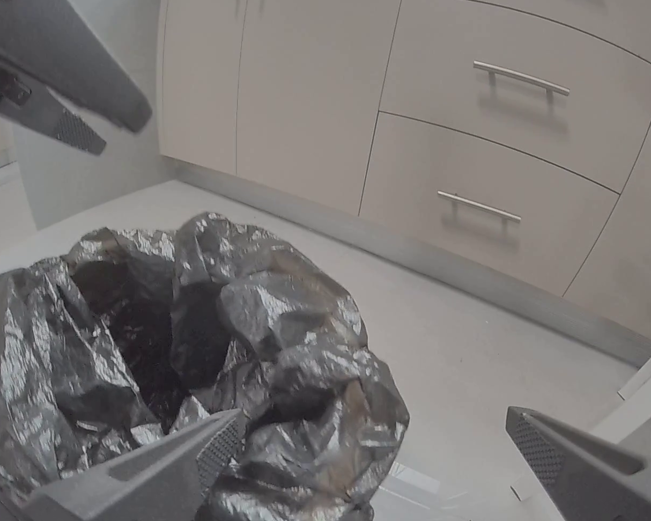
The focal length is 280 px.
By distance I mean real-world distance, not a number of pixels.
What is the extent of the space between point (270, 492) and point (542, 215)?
20.69 inches

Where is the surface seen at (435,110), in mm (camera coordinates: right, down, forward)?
(180, -260, 420)

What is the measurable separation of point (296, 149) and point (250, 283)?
1.809 ft

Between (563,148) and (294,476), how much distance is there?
0.52 metres

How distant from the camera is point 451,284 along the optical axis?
604 mm

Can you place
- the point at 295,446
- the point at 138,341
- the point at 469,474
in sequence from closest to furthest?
1. the point at 295,446
2. the point at 138,341
3. the point at 469,474

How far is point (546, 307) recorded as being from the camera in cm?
48.8

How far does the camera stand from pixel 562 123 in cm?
31.2

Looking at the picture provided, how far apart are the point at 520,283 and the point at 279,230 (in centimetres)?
60.7

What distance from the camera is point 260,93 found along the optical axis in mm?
592

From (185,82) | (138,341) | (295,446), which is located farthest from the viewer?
(185,82)

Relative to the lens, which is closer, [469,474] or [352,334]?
[352,334]

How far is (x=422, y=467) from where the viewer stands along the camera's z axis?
10.97 inches

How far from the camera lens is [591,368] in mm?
400

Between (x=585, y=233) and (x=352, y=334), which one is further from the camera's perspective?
(x=585, y=233)

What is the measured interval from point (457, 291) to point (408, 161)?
0.32m

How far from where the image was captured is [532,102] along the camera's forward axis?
32.7cm

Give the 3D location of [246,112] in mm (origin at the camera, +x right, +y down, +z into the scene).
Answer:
(-200, -360, 639)

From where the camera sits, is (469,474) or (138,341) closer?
(138,341)

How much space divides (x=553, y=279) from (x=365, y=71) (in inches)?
20.69

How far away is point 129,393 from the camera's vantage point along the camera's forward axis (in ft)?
0.38

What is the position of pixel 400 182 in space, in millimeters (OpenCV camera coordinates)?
(143, -152, 512)

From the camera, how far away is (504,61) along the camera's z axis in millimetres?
324
